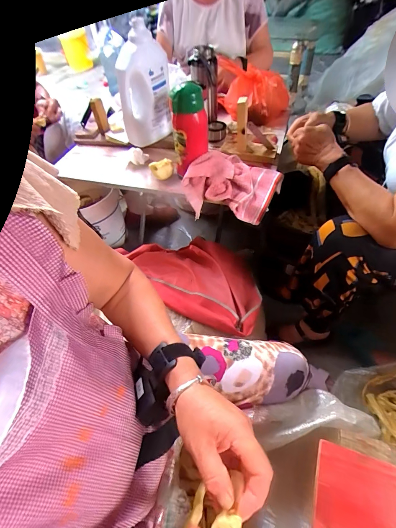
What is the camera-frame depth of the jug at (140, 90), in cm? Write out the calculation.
Edges: (135, 17), (150, 145)
Physical span across the view ~ 34.1 cm
Apparent span = sqrt((150 - 135)**2 + (145 - 17)**2) = 129 px
Focal length ~ 280 px
Depth = focal length * physical span / apparent span = 280 * 34.1 / 129 = 74.0 cm
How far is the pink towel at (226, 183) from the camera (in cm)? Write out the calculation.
Edges: (184, 175), (268, 206)
Physical span across the view ~ 21.3 cm
Apparent span = sqrt((268 - 184)**2 + (206 - 175)**2) = 90 px
Depth = focal length * physical span / apparent span = 280 * 21.3 / 90 = 66.3 cm
